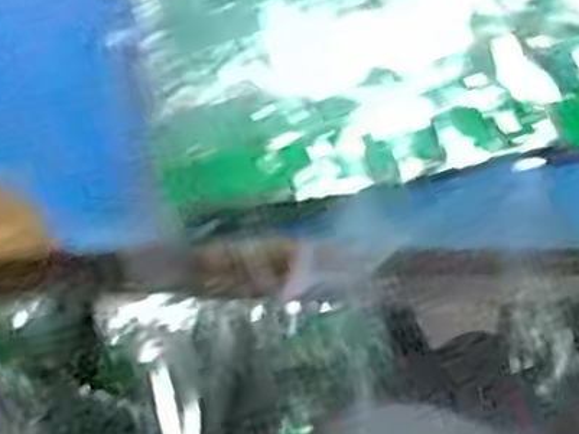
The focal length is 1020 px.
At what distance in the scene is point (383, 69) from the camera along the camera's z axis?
1.535 feet

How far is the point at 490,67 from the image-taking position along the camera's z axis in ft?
1.532

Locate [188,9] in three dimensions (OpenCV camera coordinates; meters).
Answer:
(-0.045, -0.098, 0.497)

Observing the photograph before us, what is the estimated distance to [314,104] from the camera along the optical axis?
0.470m

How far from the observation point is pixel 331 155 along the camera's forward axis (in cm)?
46.7

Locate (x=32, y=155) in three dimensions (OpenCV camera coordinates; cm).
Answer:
(-11.6, -3.0, 51.3)

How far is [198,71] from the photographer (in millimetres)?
490

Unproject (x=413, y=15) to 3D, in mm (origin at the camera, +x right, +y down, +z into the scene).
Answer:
(58, -95, 476)

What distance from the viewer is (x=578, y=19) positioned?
462 millimetres

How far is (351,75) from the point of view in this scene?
1.538 ft

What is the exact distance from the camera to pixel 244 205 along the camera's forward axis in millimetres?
471

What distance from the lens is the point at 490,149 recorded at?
18.12 inches
